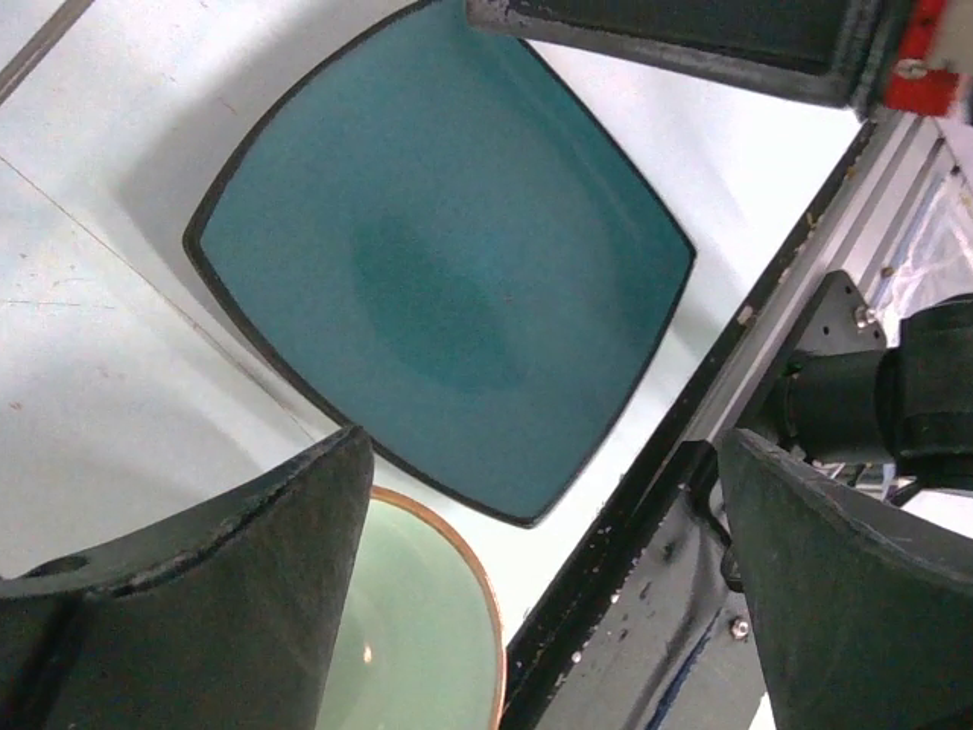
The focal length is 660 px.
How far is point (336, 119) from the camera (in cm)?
24.8
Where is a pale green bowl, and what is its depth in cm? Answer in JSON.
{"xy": [418, 665], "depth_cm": 21.9}
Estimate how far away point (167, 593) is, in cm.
7.1
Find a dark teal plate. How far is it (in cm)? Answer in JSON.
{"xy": [440, 251], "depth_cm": 27.0}
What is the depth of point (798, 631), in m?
0.103
